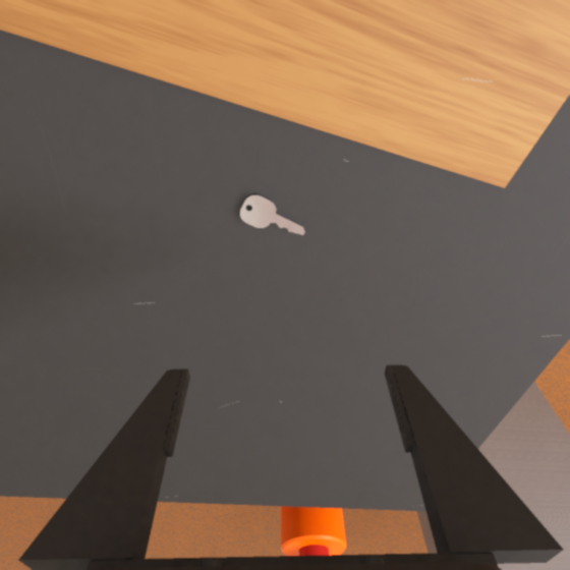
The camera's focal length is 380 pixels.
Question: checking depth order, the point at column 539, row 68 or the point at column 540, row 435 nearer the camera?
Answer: point at column 539, row 68

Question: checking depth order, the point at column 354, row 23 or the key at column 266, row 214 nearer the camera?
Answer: point at column 354, row 23

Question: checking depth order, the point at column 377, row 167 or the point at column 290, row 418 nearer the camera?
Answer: point at column 377, row 167

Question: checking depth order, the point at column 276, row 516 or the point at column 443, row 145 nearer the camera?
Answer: point at column 443, row 145

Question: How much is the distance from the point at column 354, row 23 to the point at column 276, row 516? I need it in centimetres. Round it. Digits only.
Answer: 281

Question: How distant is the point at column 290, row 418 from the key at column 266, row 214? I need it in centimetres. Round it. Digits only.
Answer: 22

